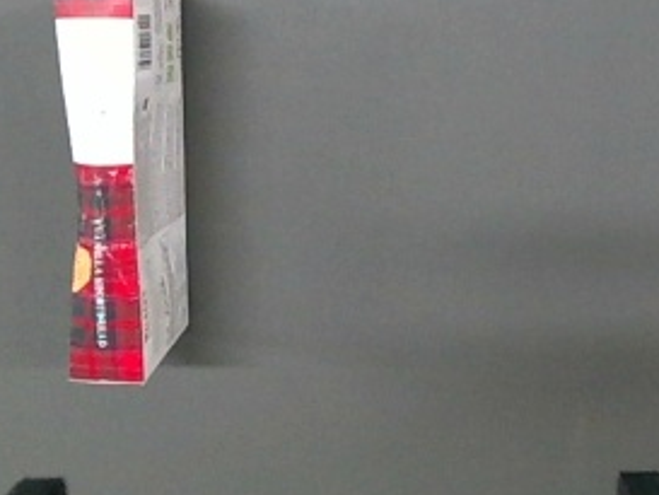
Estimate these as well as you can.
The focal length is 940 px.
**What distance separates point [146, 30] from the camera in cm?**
46.3 centimeters.

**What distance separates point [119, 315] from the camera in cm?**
47.9 centimeters.

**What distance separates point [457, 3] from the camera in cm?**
52.2 centimeters.

